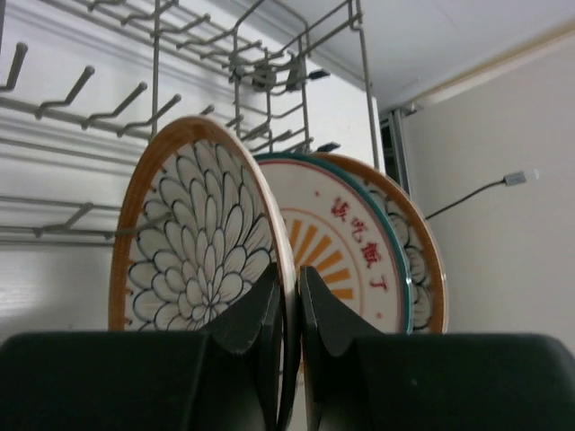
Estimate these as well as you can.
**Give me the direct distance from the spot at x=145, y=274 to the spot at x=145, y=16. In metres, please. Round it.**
0.25

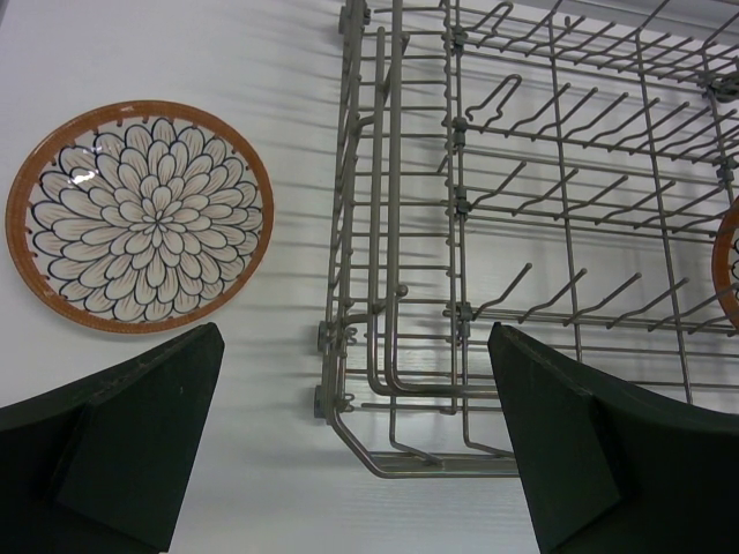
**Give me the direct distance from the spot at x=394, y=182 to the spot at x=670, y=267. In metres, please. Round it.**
0.41

